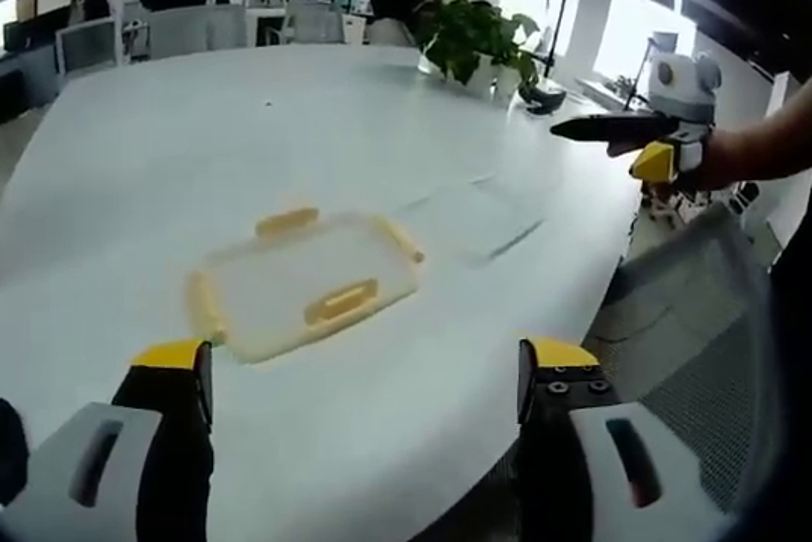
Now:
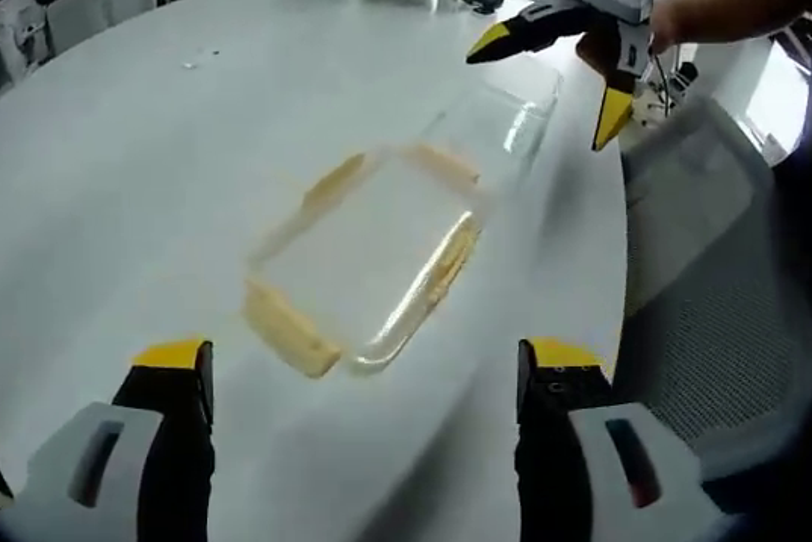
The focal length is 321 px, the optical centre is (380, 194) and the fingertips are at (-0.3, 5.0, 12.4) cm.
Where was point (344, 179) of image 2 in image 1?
[295, 227]
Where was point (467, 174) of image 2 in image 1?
[410, 253]
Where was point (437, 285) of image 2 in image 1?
[318, 323]
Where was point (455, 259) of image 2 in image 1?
[344, 310]
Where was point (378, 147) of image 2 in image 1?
[349, 210]
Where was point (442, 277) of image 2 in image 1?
[324, 318]
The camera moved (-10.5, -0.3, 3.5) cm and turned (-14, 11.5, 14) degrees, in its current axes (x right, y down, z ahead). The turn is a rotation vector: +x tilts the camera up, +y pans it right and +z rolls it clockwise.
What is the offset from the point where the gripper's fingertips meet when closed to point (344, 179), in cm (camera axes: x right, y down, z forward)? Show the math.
In image 1: (295, 227)
Lens distortion: small
Corrected for the turn = (295, 227) rotated by (14, -11.5, -14) degrees = (224, 178)
Parallax in x = 224 − 344 = -120 px
Pixels from centre = 224 − 380 = -156 px
Depth = (focal length × move right − pixels from centre × move ahead) ÷ parallax = (321 × (-10.5) − (-156) × 3.5) ÷ (-120) = (-3370.5 − (-546)) ÷ (-120) = -2824.5 ÷ (-120) = 23.5 cm
Right of the camera = (x − centre x) × depth ÷ focal length = (344 − 380) × 23.5 ÷ 321 = -2.6 cm
Down from the camera = (y − centre y) × depth ÷ focal length = (179 − 194) × 23.5 ÷ 321 = -1.1 cm
Offset = (right, down, depth) − fingertips = (-2.6, -1.1, 23.5) − (-0.3, 5.0, 12.4) = (-2.3, -6.1, 11.1) cm
Is that point where the fingertips would close? no
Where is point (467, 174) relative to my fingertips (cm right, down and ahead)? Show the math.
In image 1: (410, 253)
Lens distortion: small
Corrected for the turn = (410, 253) rotated by (14, -11.5, -14) degrees = (349, 173)
Parallax in x = 349 − 467 = -118 px
Pixels from centre = 349 − 380 = -31 px
Depth = (focal length × move right − pixels from centre × move ahead) ÷ parallax = (321 × (-10.5) − (-31) × 3.5) ÷ (-118) = (-3370.5 − (-108.5)) ÷ (-118) = -3262 ÷ (-118) = 27.6 cm
Right of the camera ≈ 7.7 cm
Down from the camera ≈ -1.8 cm
Offset = (right, down, depth) − fingertips = (7.7, -1.8, 27.6) − (-0.3, 5.0, 12.4) = (8.0, -6.8, 15.2) cm
Is that point where the fingertips would close? no
